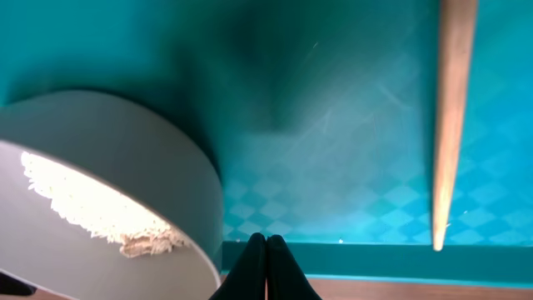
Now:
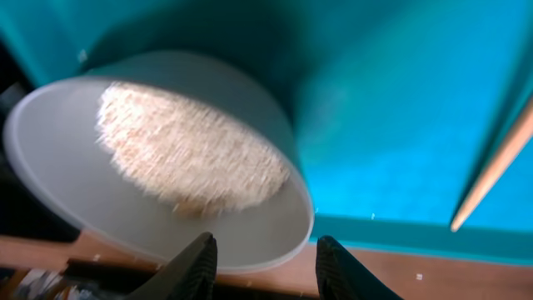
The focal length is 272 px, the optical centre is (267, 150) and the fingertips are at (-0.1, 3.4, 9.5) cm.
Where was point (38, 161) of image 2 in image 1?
out of view
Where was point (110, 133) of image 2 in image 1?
[38, 184]
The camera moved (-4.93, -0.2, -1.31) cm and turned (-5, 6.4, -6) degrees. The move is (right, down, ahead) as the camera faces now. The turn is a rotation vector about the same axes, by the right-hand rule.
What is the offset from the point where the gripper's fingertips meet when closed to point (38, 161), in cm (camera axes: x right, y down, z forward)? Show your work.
In image 1: out of view, so can't triangulate
Depth by eye ~ 10.9 cm
Right of the camera = (x - centre x) * depth / focal length = (38 - 267) * 10.9 / 272 = -9.2 cm
Down from the camera = (y - centre y) * depth / focal length = (161 - 150) * 10.9 / 272 = 0.4 cm
Offset = (right, down, depth) - fingertips = (-9.2, 0.4, 10.9) - (-0.1, 3.4, 9.5) = (-9.1, -3.0, 1.4) cm
Would closing now pinch that exact spot? no
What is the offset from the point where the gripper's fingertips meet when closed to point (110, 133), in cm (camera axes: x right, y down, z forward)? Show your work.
In image 1: (38, 184)
Lens distortion: small
Corrected for the turn = (38, 184) rotated by (5, -6.4, 6) degrees = (-20, 134)
Parallax in x = -20 - 110 = -130 px
Pixels from centre = -20 - 267 = -287 px
Depth = (focal length * move right - pixels from centre * move ahead) / parallax = (272 * (-4.93) - (-287) * (-1.31)) / (-130) = (-1340.96 - 375.97) / (-130) = -1716.93 / (-130) = 13.2 cm
Right of the camera = (x - centre x) * depth / focal length = (110 - 267) * 13.2 / 272 = -7.6 cm
Down from the camera = (y - centre y) * depth / focal length = (133 - 150) * 13.2 / 272 = -0.8 cm
Offset = (right, down, depth) - fingertips = (-7.6, -0.8, 13.2) - (-0.1, 3.4, 9.5) = (-7.5, -4.2, 3.7) cm
Would closing now pinch that exact spot? no
